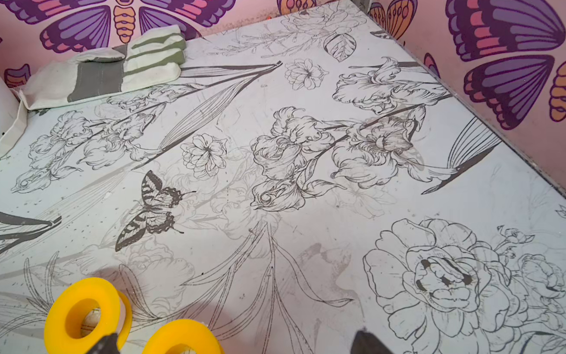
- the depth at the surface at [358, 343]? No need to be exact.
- 100 mm.
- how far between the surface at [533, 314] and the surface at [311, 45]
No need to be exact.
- 368 mm.
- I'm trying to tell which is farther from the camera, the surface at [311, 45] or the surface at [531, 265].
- The surface at [311, 45].
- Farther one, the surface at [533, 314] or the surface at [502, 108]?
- The surface at [502, 108].
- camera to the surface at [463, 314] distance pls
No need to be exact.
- 235 mm.
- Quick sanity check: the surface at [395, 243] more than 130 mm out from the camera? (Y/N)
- Y.
